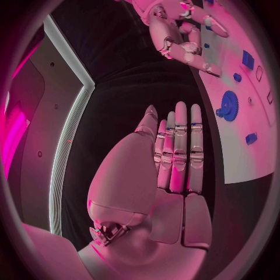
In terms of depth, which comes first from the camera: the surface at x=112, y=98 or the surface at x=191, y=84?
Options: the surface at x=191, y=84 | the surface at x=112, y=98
the surface at x=191, y=84
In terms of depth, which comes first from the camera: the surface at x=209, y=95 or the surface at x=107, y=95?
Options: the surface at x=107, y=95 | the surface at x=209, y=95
the surface at x=209, y=95
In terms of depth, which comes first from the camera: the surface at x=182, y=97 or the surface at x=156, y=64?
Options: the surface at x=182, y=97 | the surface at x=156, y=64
the surface at x=182, y=97
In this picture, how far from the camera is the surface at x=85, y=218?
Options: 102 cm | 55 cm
55 cm
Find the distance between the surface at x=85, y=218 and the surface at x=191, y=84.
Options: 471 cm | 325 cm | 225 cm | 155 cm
155 cm
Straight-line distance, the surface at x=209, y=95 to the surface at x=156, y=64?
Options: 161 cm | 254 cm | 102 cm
102 cm
